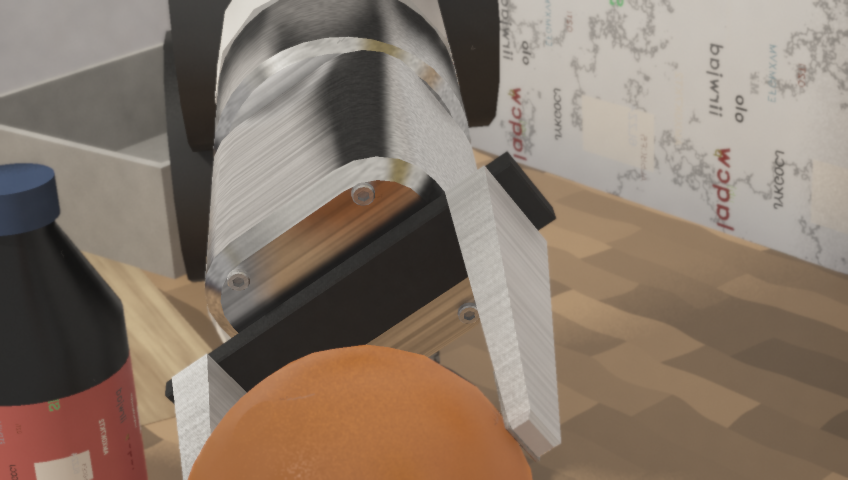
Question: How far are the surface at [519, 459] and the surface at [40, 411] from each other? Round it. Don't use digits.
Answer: Twenty-five centimetres

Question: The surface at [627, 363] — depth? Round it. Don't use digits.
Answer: Sixty-nine centimetres

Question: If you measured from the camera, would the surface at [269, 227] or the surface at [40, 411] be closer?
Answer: The surface at [269, 227]

